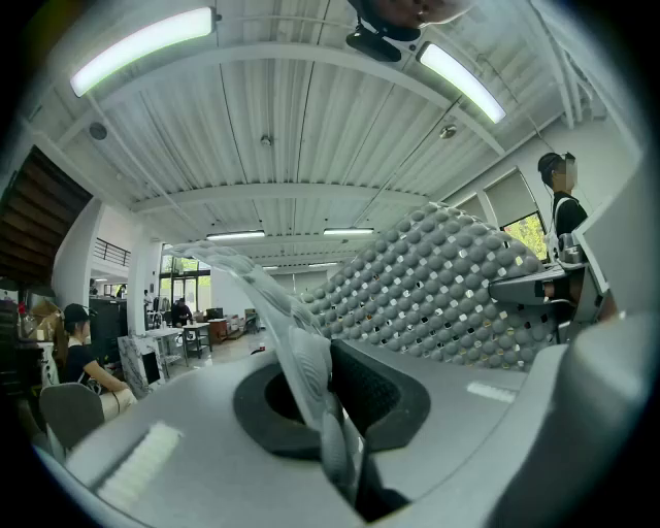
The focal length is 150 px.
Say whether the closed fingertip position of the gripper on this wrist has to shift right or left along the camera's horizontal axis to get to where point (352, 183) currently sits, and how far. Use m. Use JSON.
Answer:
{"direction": "right", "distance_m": 0.341}

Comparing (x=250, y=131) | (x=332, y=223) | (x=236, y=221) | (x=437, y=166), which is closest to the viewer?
(x=250, y=131)

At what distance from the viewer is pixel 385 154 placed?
1741 mm

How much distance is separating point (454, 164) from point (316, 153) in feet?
7.128

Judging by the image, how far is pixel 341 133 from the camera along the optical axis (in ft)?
4.631

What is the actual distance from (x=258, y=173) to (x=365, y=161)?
4.753ft

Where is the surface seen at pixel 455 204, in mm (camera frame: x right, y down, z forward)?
(2480, -1165, 2486)

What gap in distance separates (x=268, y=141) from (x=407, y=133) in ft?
5.209

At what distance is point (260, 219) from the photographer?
2.916 metres

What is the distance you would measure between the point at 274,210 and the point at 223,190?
103.2 cm

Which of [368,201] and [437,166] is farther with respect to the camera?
[368,201]

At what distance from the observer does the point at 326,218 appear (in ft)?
10.752

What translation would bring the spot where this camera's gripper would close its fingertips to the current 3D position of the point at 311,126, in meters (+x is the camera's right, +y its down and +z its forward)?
(-0.194, -1.462, 1.175)

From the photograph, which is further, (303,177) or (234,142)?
(303,177)

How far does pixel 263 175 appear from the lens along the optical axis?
6.088ft

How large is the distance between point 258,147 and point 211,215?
1.743 m

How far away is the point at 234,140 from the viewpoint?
1.239 meters

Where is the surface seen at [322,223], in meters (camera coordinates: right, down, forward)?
(-0.181, -0.925, 3.511)

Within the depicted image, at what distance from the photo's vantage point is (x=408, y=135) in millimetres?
1435

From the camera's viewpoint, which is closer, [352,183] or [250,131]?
[250,131]

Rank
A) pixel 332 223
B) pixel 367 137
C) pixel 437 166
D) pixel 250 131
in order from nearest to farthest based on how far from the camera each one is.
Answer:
pixel 250 131 → pixel 367 137 → pixel 437 166 → pixel 332 223

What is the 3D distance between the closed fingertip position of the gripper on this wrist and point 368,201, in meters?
3.077

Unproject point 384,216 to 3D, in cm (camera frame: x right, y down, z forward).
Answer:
(127.8, -112.2, 348.7)

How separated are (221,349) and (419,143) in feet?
19.465

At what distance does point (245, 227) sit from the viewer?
10.174 feet

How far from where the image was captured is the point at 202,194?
1721 millimetres
